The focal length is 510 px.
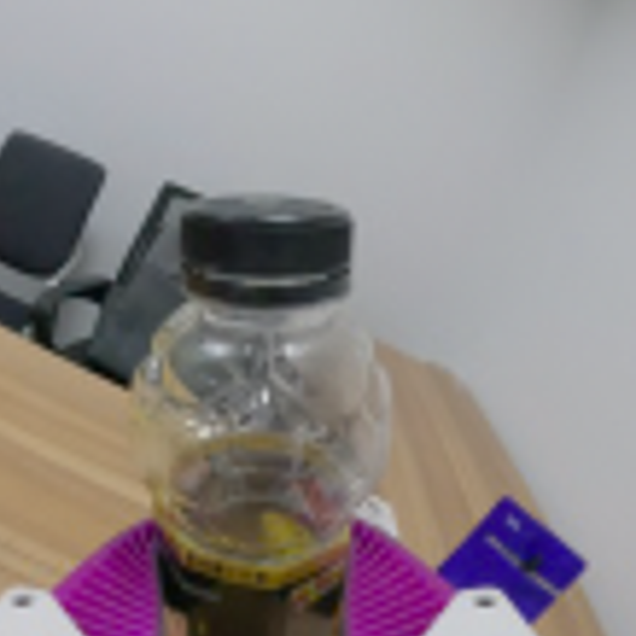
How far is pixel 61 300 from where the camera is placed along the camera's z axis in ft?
3.62

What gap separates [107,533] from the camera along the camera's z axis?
414mm

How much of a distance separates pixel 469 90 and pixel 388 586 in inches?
70.18

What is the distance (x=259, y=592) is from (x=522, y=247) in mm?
1648

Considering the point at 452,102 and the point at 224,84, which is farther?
the point at 452,102

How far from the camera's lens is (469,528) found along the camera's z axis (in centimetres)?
77.4

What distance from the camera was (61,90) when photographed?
1.42m

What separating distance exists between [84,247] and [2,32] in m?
0.87

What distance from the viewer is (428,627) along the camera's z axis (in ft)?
0.28

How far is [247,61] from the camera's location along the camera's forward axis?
4.854 ft

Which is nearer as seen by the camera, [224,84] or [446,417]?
[446,417]

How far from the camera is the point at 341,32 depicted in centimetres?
148.2

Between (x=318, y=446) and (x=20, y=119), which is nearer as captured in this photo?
(x=318, y=446)

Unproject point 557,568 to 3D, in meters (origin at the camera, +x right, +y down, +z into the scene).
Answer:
(0.241, 0.240, 0.413)

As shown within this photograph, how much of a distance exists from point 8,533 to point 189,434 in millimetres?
384

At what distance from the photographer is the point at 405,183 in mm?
1665

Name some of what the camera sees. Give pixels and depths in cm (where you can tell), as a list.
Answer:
- purple card (510, 563): 43.5 cm
- clear plastic bottle (253, 463)

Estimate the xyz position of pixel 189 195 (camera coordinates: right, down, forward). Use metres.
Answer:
(-0.352, -0.343, 1.361)
